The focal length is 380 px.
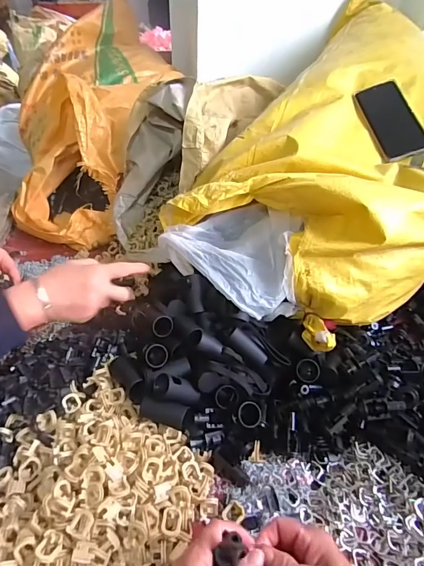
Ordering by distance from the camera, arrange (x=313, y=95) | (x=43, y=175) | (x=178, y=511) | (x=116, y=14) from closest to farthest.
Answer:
(x=178, y=511) → (x=313, y=95) → (x=43, y=175) → (x=116, y=14)

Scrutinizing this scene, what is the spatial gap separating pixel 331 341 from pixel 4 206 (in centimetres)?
75.8

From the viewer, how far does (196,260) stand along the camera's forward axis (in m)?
0.577

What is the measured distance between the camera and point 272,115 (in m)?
0.666

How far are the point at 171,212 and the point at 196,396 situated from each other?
0.988 feet

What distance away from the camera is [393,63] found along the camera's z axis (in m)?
0.712

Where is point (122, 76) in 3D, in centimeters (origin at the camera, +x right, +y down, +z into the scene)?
(-23.5, -54.7, 97.2)

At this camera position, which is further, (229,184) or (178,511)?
(229,184)

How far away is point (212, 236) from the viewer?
2.035 feet

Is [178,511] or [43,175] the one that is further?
[43,175]

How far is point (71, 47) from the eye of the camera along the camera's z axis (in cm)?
103.9

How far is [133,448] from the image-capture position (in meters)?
0.475

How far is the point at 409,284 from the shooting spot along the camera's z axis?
0.575 m

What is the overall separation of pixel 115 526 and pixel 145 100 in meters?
0.703

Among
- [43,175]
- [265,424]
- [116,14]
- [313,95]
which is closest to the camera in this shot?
[265,424]

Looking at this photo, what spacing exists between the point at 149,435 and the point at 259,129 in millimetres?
523

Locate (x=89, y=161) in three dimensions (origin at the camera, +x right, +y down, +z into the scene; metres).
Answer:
(-0.259, -0.258, 0.787)

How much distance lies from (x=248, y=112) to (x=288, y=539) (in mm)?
803

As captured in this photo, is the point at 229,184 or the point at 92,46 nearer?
the point at 229,184

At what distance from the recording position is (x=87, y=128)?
0.776m

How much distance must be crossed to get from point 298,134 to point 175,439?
524 millimetres

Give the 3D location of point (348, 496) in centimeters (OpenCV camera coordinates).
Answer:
(16.6, 25.8, 47.5)

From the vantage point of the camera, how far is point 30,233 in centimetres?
80.8
